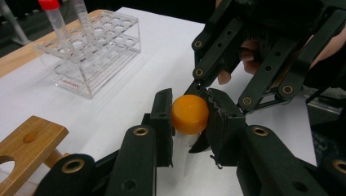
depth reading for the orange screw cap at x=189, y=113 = 8cm
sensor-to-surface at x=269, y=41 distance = 13cm
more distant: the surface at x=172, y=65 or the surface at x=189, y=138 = the surface at x=172, y=65
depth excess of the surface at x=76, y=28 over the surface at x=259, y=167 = 24cm
